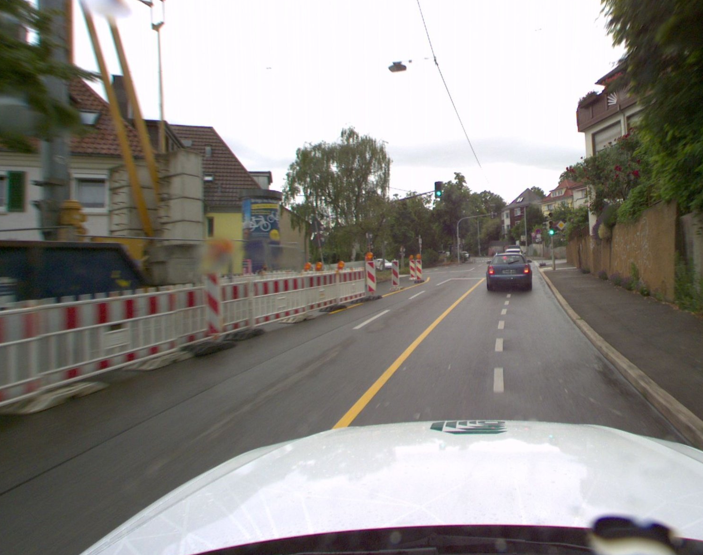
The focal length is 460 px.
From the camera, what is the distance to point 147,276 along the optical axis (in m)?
7.96

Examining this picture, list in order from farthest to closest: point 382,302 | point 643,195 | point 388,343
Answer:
point 382,302 > point 643,195 > point 388,343

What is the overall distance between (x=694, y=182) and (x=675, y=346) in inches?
162

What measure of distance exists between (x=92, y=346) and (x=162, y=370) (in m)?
1.12

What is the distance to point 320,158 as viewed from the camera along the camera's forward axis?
36310 mm

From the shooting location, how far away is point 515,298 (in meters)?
13.8

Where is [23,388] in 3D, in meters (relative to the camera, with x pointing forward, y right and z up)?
(5.55, -3.11, -1.06)

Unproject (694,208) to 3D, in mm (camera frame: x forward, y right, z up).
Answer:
(7611, 6694, 1304)

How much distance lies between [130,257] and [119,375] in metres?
1.74

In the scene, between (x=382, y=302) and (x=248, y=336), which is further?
(x=382, y=302)

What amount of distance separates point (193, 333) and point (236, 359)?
126cm

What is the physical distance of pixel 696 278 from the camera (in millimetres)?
7653

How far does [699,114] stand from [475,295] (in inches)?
415

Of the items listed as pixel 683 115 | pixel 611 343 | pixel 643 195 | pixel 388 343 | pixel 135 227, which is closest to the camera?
pixel 683 115

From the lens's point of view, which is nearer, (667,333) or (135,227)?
(667,333)

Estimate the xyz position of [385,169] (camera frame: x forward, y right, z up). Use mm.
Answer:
(37146, 2960, 8718)

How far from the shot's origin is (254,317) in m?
9.75

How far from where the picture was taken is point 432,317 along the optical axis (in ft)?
34.9

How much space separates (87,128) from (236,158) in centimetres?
2511

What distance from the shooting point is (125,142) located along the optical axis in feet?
45.1

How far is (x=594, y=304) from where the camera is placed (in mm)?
10335

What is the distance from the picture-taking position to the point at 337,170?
36.1m
